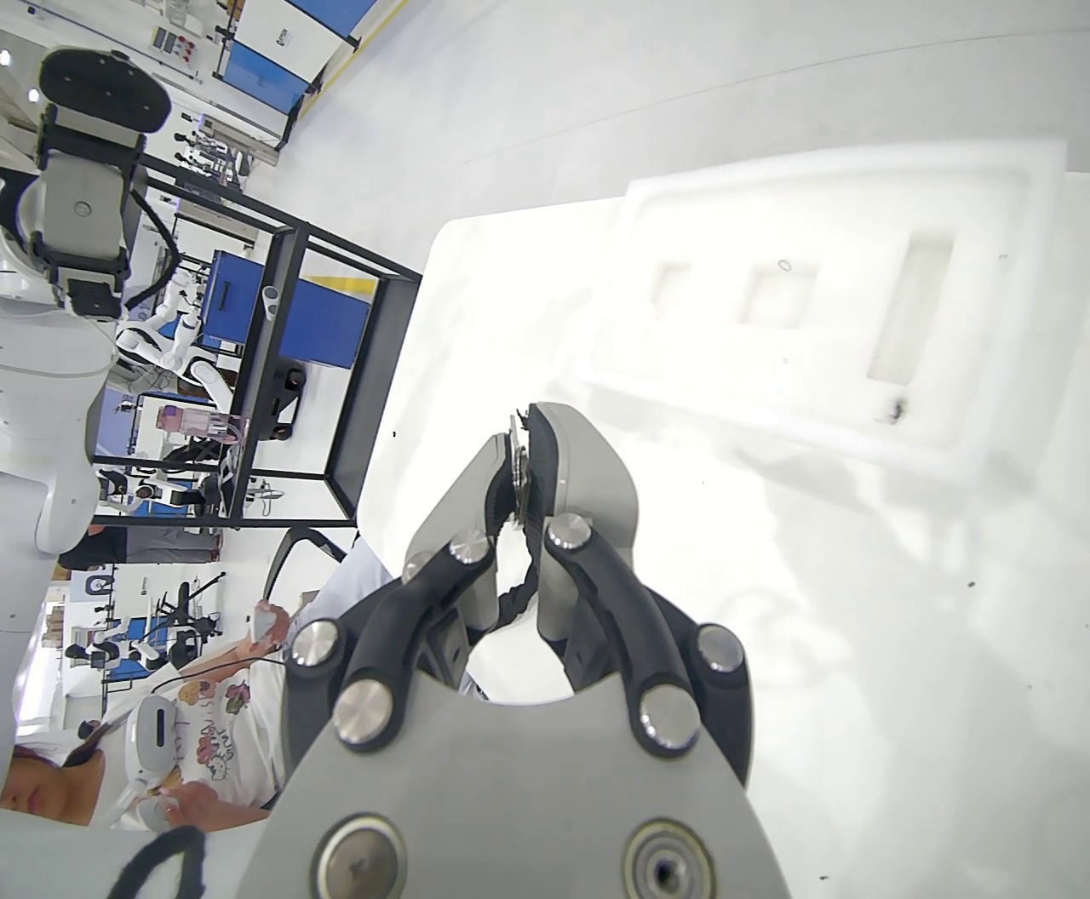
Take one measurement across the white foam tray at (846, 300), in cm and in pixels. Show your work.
Actual size ≈ 19.9 cm
Opposite edges: (777, 433), (853, 148)
Apparent size = √((853 − 777)² + (433 − 148)²) = 295 px
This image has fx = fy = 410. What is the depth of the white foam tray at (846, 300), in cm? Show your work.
Distance from the camera = focal length × actual size / apparent size = 410 × 19.9 / 295 = 27.7 cm
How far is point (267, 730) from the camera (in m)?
0.76
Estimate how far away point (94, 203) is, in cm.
22.0
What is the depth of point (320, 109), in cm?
422.3
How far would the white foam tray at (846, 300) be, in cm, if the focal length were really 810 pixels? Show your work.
Distance from the camera = focal length × actual size / apparent size = 810 × 19.9 / 295 = 54.6 cm
